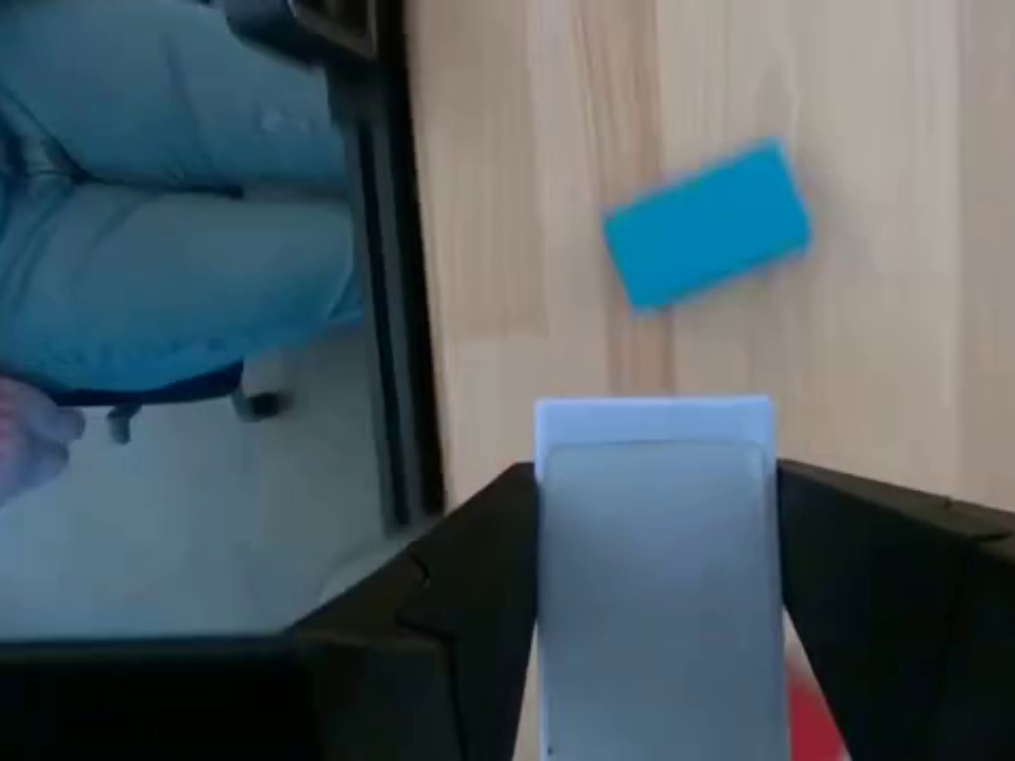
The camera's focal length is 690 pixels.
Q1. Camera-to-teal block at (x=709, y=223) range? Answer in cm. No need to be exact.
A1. around 22 centimeters

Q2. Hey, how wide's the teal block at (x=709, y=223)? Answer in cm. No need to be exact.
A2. around 4 centimeters

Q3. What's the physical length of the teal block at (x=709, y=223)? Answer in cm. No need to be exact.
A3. around 6 centimeters

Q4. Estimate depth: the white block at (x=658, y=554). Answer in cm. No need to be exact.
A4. around 9 centimeters

